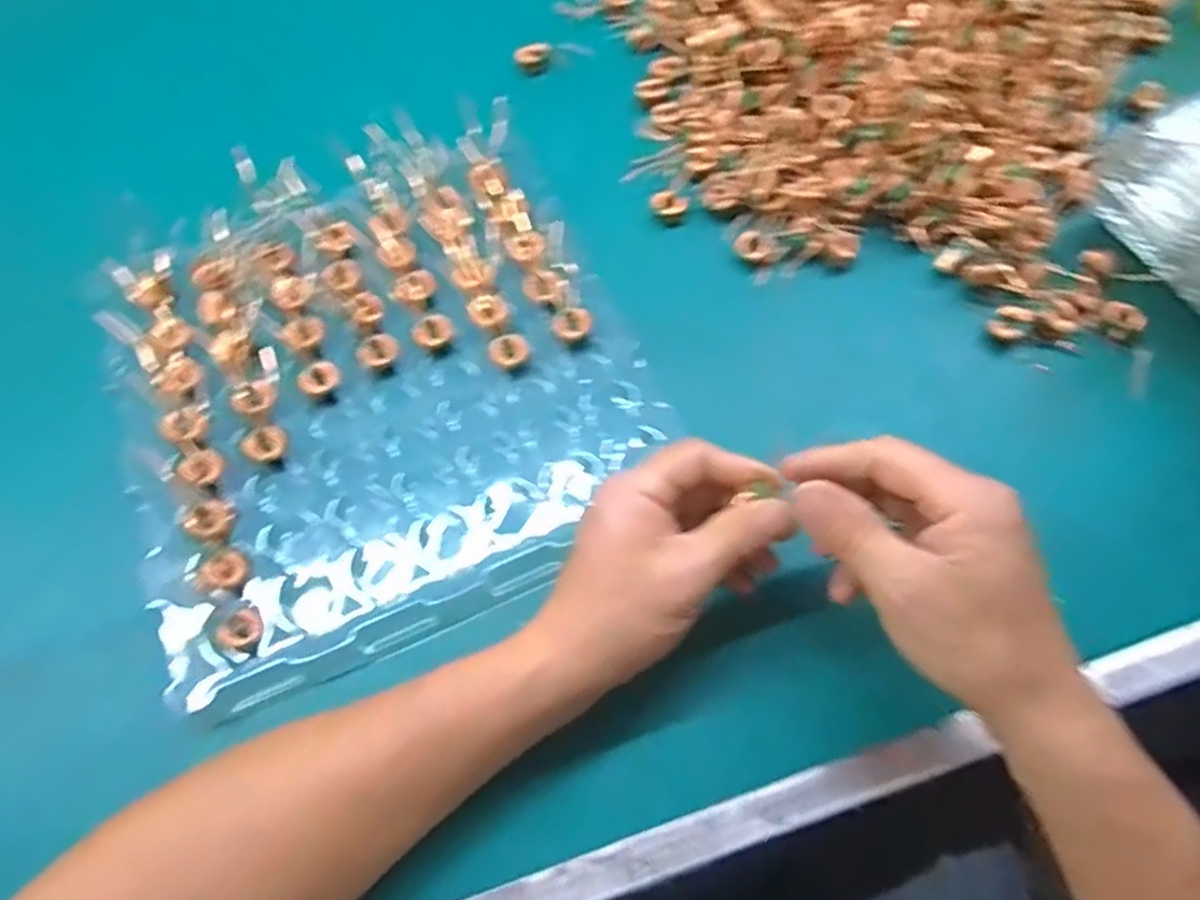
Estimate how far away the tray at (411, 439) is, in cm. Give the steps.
Edges: (143, 574), (634, 344)
True size ≈ 31.3 cm
Size in the image = √((634 - 143)² + (574 - 344)²) = 542 px
Focal length ≈ 710 px
Depth = focal length · true size / size in the image = 710 · 31.3 / 542 = 41.0 cm
